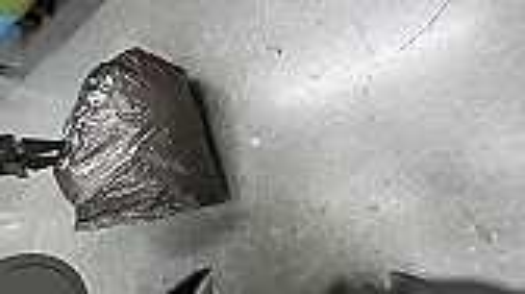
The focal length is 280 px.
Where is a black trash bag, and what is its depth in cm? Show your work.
Pixel: (139, 173)
Edge pixels: (101, 66), (152, 217)
Size in pixels = √((152 - 101)² + (217 - 66)²) = 159 px
Physical size ≈ 27.6 cm
Distance = focal length · physical size / size in pixels = 280 · 27.6 / 159 = 48.6 cm
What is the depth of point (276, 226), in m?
0.507
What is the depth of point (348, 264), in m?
0.435
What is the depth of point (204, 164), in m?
0.525
